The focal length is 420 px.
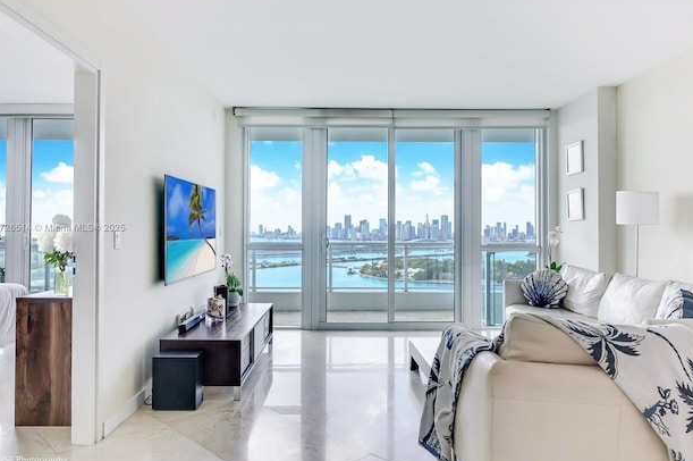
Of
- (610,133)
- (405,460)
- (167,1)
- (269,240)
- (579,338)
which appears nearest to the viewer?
(579,338)

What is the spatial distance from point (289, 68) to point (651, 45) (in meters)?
2.91

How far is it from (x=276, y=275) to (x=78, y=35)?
11.3 feet

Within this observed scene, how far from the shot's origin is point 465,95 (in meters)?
4.53

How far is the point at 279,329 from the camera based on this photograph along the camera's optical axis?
5081 millimetres

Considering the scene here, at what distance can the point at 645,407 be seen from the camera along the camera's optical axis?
1.42 meters

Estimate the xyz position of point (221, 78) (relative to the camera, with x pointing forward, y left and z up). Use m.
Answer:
(4.00, 1.19, 1.44)

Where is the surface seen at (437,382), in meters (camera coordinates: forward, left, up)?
(2.01, -0.43, -0.72)

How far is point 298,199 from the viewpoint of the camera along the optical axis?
5.19 metres

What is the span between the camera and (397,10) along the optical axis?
2746mm

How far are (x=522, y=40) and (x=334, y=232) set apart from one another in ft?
9.47

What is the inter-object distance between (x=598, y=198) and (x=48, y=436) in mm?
4917

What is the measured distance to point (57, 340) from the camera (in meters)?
2.43

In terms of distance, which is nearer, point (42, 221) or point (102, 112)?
point (102, 112)

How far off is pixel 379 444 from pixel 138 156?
7.62ft

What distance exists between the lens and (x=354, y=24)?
293cm

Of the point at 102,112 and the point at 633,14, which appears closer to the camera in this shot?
the point at 102,112

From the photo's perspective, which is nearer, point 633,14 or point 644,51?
point 633,14

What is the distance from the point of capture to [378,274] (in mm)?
5234

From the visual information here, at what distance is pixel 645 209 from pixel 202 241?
12.6 ft

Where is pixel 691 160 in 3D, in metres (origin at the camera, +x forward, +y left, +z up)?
(3.39, -2.75, 0.56)

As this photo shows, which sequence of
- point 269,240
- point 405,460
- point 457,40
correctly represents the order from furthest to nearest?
point 269,240 > point 457,40 > point 405,460

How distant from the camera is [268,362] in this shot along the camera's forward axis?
3.78 meters
